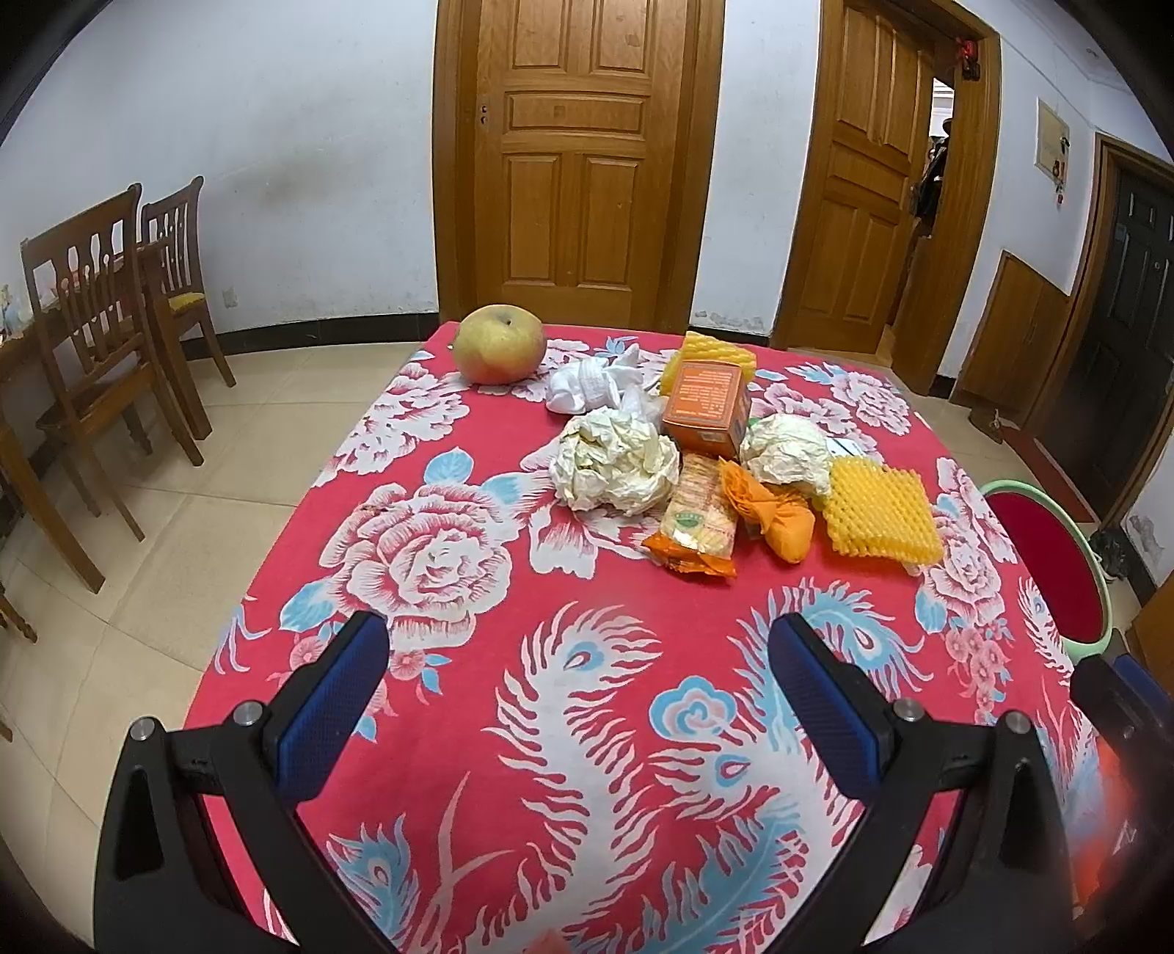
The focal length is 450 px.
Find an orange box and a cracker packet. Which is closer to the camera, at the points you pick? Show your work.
Orange box: at (706, 412), depth ≈ 26.8 cm
Cracker packet: at (698, 528), depth ≈ 22.6 cm
Compare the depths: 22.6 < 26.8
Closer: cracker packet
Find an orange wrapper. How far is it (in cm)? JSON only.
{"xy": [784, 518], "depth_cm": 23.5}
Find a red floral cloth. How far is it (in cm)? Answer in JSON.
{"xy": [577, 750], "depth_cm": 15.8}
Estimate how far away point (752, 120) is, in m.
1.097
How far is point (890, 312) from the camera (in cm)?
201.2
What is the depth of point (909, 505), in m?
0.232
